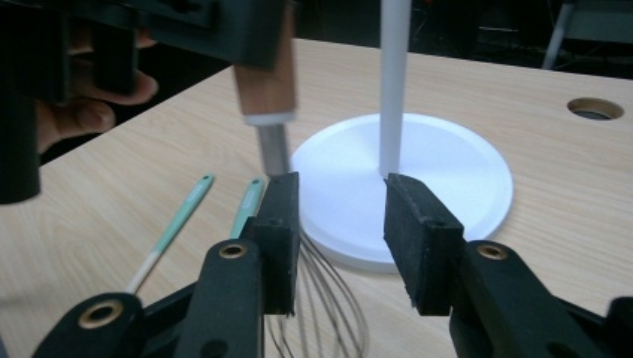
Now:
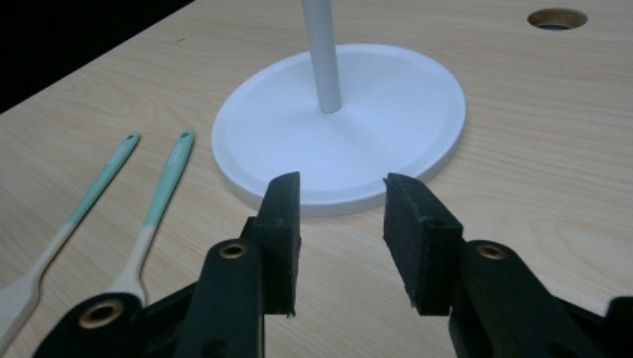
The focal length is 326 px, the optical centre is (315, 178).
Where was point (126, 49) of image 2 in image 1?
[196, 93]
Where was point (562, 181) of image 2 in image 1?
[603, 265]
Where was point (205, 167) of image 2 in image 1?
hidden
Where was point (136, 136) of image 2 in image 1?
[211, 177]
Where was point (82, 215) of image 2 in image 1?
[167, 245]
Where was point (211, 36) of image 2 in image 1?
hidden
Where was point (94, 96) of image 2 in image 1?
[170, 134]
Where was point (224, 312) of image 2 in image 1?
on the gripper
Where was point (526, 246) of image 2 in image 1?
hidden
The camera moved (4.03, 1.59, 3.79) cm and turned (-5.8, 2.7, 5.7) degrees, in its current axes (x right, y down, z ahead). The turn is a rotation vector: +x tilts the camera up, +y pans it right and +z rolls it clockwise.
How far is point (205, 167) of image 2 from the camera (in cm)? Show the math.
In image 1: hidden, so can't triangulate
Estimated depth ≈ 26.8 cm
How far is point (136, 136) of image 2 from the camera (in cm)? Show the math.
In image 1: (211, 177)
Lens distortion: small
Without the rotation = (211, 177) rotated by (5.8, -2.7, -5.7) degrees = (192, 155)
Disparity in x = 192 - 136 = 56 px
Pixels from centre = 192 - 315 = -123 px
Depth = (focal length × move right - pixels from centre × move ahead) / disparity = (326 × 4.03 - (-123) × 3.79) / 56 = (1313.78 - (-466.17)) / 56 = 1779.95 / 56 = 31.8 cm
